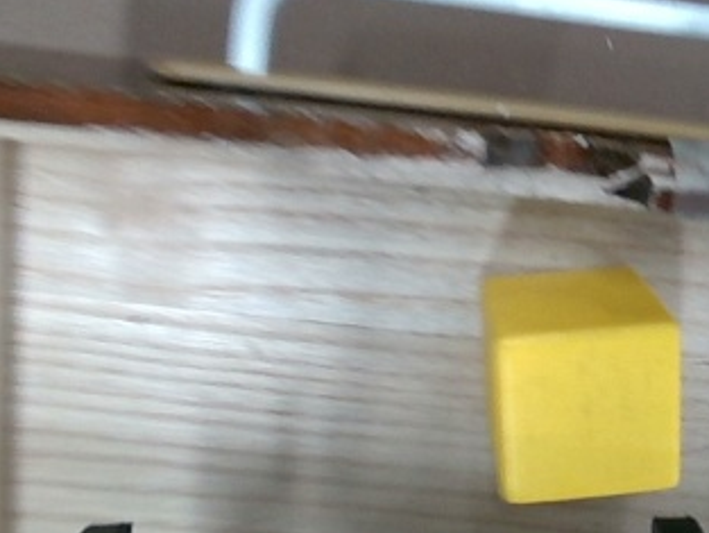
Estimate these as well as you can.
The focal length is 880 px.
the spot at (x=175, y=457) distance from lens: 28.3 centimeters
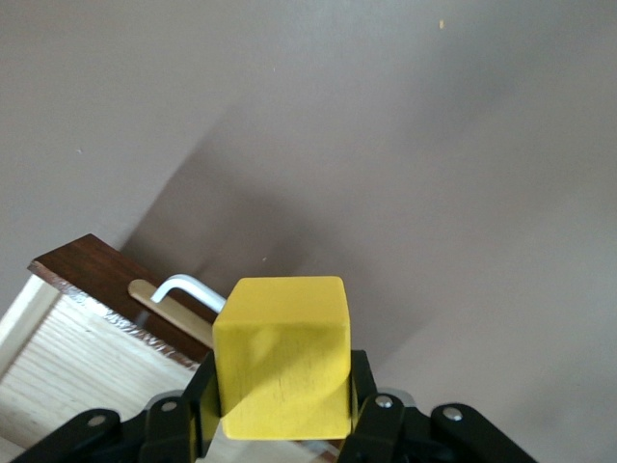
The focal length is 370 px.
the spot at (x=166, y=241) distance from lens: 44.1 centimeters
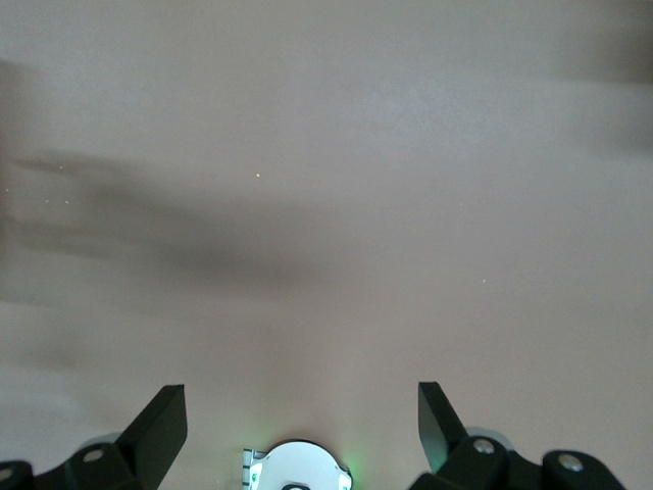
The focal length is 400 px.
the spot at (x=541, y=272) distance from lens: 61.5 centimeters
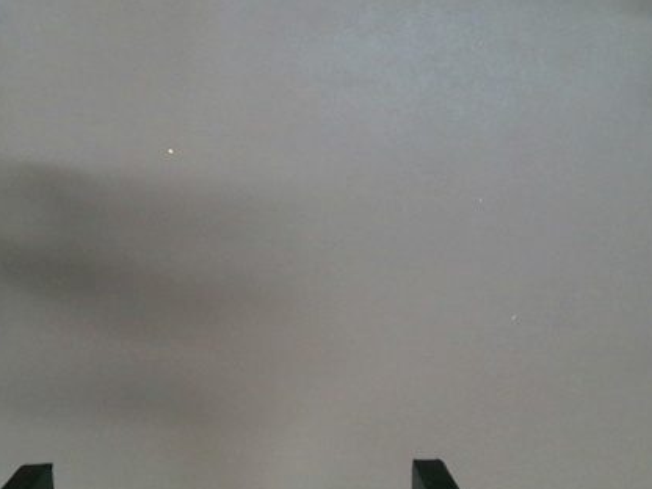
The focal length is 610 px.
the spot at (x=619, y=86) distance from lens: 59.7 centimeters
